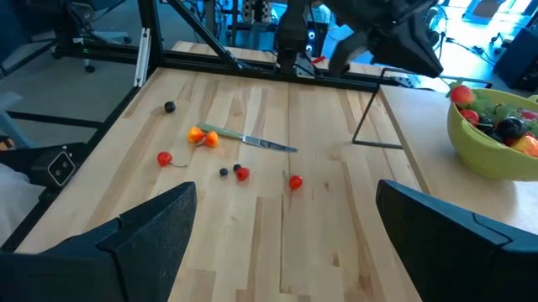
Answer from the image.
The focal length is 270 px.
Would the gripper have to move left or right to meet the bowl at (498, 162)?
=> Right, as far as I can tell.
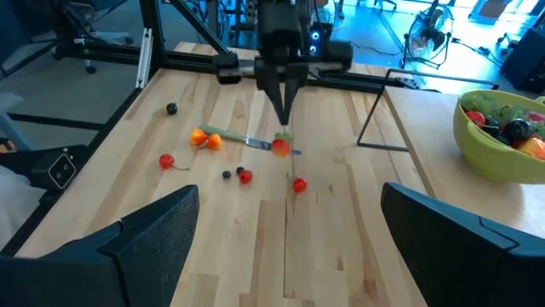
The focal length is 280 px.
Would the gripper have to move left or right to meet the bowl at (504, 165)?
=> Right, as far as I can tell.
